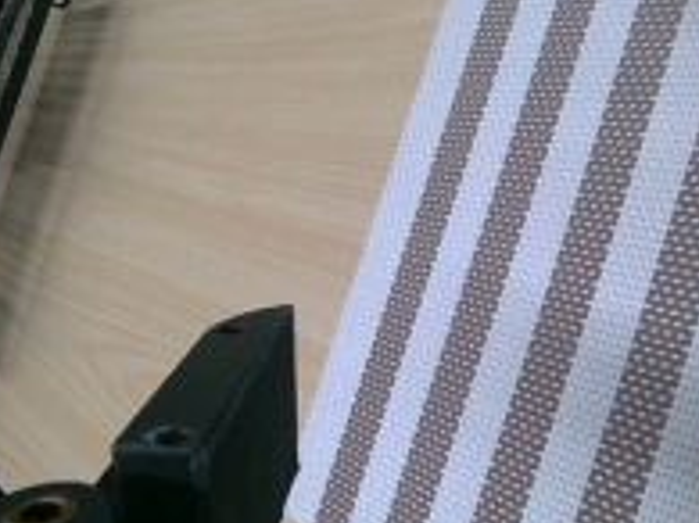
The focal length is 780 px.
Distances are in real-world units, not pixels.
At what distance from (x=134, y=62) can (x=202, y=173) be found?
0.10 metres

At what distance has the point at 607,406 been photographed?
0.14 m

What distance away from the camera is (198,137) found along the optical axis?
29.0 cm

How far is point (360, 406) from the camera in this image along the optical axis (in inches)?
7.54

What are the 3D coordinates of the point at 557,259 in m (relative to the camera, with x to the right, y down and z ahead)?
(0.044, 0.000, 0.161)

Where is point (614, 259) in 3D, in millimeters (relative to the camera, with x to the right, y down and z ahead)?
(53, 0, 150)

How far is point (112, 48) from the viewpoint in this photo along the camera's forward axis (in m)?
0.37

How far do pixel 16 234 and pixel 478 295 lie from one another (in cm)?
29.5

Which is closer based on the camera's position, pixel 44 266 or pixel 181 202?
pixel 181 202

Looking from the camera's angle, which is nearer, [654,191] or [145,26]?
[654,191]

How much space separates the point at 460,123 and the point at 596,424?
3.32 inches

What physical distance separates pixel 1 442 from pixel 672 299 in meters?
0.30

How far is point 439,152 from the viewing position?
0.643 ft

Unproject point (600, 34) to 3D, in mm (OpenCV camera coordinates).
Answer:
(55, -50, 169)

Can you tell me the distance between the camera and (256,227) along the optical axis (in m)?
0.25

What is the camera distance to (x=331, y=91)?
0.24 m

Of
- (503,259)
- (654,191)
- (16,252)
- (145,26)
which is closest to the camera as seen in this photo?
(654,191)

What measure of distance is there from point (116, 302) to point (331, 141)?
0.12m

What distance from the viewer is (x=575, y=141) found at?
166 mm

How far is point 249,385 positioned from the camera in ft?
0.28

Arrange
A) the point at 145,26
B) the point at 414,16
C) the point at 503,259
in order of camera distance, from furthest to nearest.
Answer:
1. the point at 145,26
2. the point at 414,16
3. the point at 503,259

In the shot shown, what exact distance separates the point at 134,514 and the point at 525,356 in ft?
0.34

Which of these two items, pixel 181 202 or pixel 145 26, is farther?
pixel 145 26
